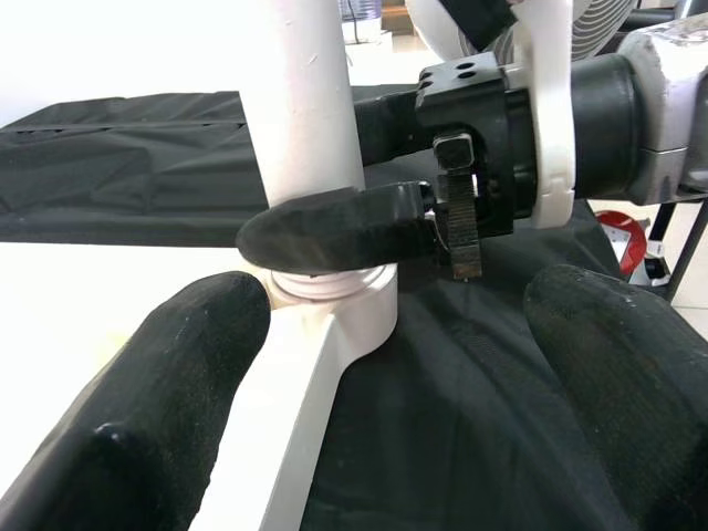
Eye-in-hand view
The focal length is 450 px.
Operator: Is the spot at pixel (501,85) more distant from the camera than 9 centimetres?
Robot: yes
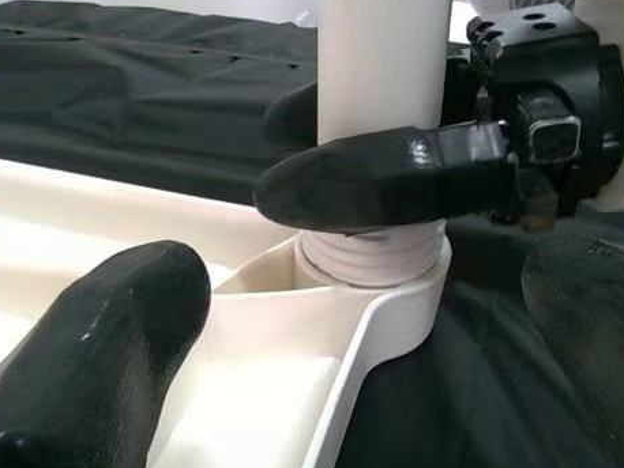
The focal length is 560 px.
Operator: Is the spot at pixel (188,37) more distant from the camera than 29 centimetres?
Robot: yes
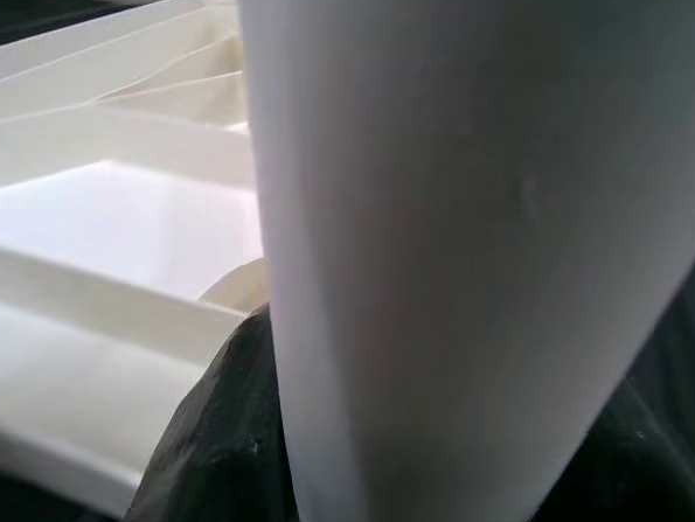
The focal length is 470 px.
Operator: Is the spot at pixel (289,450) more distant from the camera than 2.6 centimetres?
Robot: yes
